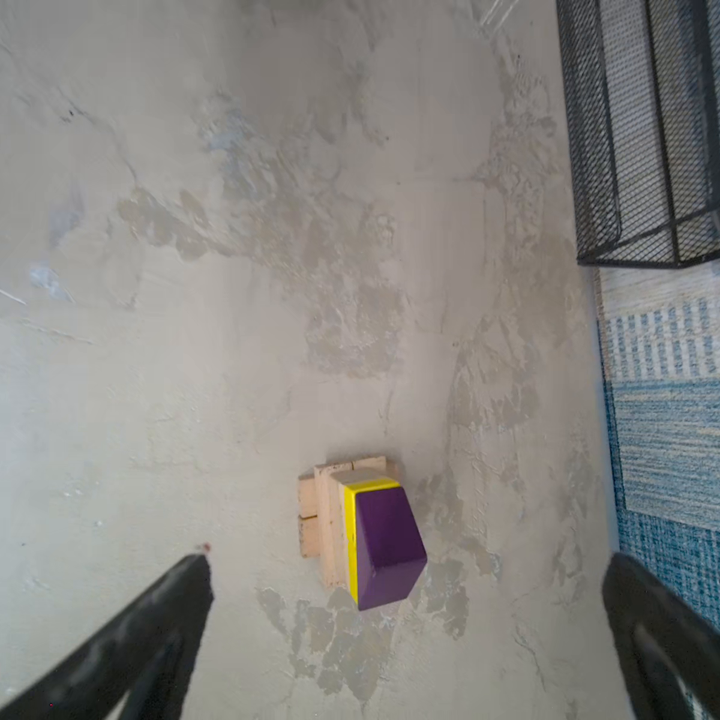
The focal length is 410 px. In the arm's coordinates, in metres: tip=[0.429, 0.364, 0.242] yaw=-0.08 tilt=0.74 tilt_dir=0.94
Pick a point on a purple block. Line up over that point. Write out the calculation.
Purple block: at (392, 551)
Going straight down, the gripper lands at: (270, 471)
Error right in the image ≈ 0.043 m
Error up in the image ≈ -0.026 m
Image right, in the arm's axes = (cos(yaw), sin(yaw)) = (cos(-0.08), sin(-0.08)) = (0.997, -0.080)
Image up, in the arm's axes = (-sin(yaw), cos(yaw)) = (0.080, 0.997)
Move = error right × image right + error up × image up = 0.043 × (0.997, -0.080) + (-0.026) × (0.080, 0.997) = (0.041, -0.029) m
Target = tip + move = (0.429, 0.364) + (0.041, -0.029) = (0.470, 0.335) m
Distance to move = √(0.041² + (-0.029)²) = 0.050 m
Already lined up (within 0.02 m)? 0.050 ≥ 0.02, so no
